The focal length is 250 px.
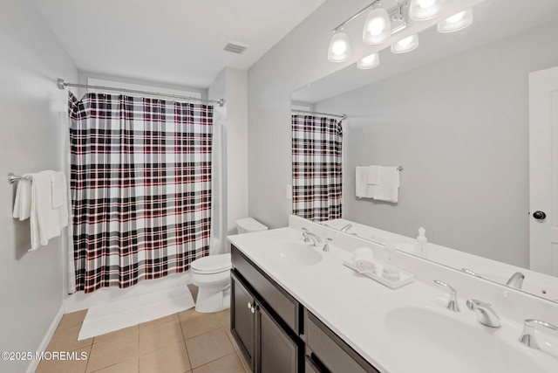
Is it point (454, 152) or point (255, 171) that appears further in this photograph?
point (255, 171)

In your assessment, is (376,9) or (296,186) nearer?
(376,9)

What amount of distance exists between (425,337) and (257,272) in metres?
0.83

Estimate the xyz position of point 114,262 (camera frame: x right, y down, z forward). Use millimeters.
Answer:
(-1645, 759, 2455)

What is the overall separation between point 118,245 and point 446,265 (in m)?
2.73

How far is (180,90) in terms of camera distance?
3293 mm

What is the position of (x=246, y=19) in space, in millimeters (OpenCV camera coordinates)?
(-249, -1270, 1870)

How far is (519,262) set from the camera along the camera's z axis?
2.90 ft

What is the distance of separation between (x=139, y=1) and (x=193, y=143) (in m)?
1.30

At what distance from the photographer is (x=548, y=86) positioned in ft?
2.58

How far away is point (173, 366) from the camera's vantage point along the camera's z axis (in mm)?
1697

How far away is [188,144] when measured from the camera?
8.78 feet

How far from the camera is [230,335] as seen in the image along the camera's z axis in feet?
6.64

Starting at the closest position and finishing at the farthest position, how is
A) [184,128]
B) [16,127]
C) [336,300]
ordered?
[336,300]
[16,127]
[184,128]

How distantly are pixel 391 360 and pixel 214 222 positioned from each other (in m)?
2.75

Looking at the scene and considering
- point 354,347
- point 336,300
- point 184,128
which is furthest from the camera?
point 184,128

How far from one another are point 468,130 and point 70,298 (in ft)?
10.9

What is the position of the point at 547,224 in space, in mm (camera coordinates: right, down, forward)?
(895, 128, 818)

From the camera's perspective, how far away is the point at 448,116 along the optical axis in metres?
1.05

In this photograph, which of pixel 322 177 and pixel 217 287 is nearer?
pixel 322 177

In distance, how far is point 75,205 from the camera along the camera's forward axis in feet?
7.46

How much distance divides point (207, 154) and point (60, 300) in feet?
6.32

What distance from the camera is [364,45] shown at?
139 centimetres
